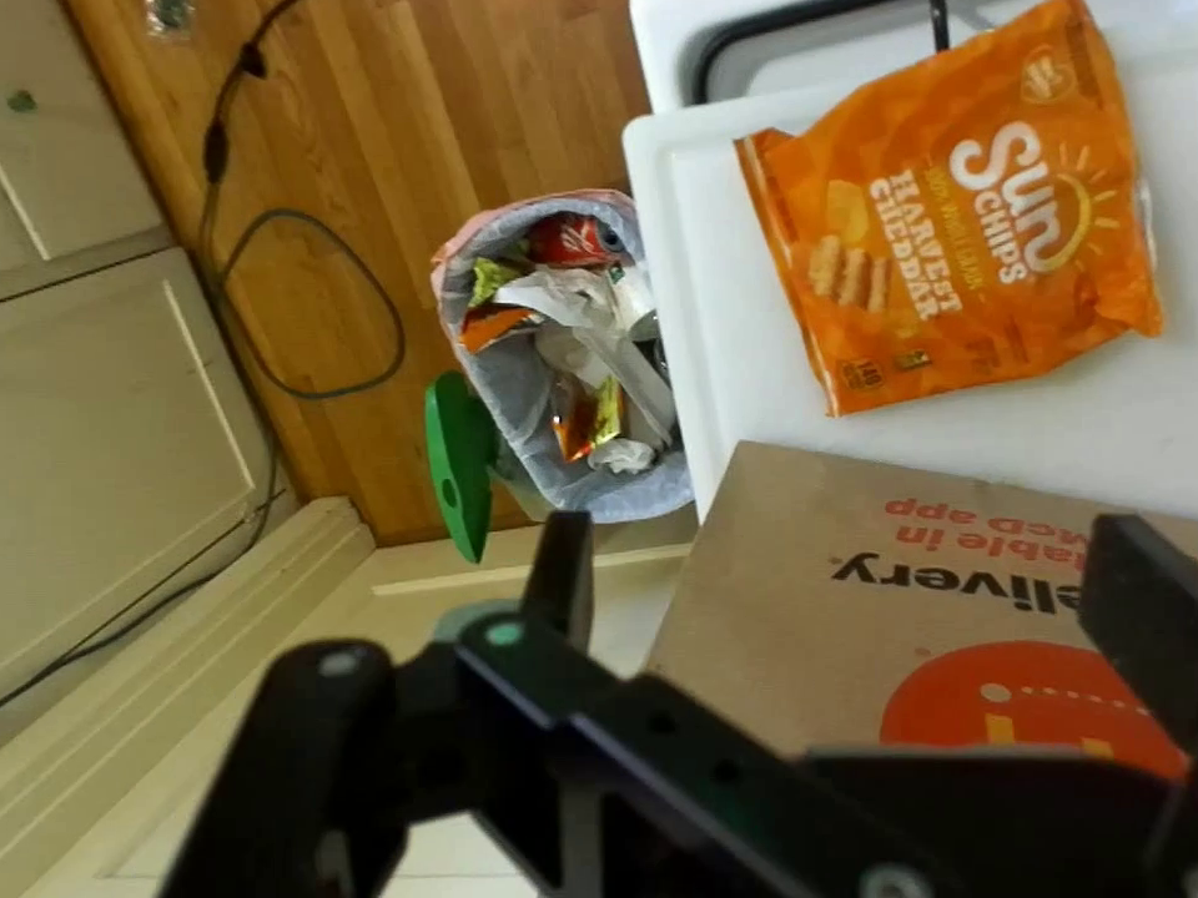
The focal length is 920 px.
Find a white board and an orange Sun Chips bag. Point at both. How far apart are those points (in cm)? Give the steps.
White board: pixel (1173, 425), depth ≈ 40.7 cm
Orange Sun Chips bag: pixel (951, 203), depth ≈ 37.2 cm
Gap across the image ≈ 14.2 cm
Depth gap = 40.7 - 37.2 = 3.5 cm
Distance = sqrt(gap across the image^2 + depth gap^2) = sqrt(14.2^2 + 3.5^2) = 14.6 cm
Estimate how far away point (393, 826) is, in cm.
11.0
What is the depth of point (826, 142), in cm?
37.1
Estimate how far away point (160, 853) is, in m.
1.144
